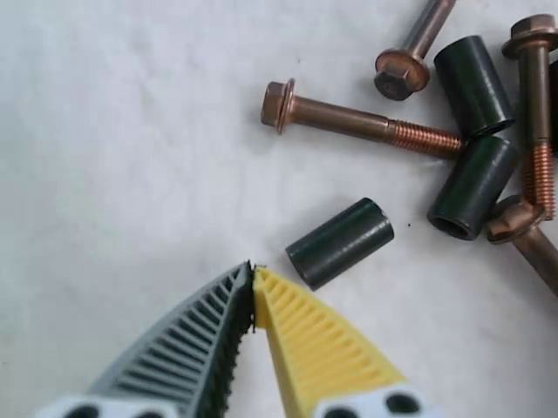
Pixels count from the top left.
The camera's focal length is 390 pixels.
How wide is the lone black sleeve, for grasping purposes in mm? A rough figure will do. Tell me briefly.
Probably around 18 mm.
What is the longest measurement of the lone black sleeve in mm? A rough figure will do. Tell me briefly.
It's about 37 mm long.
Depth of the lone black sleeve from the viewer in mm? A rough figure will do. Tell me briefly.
That's 136 mm.
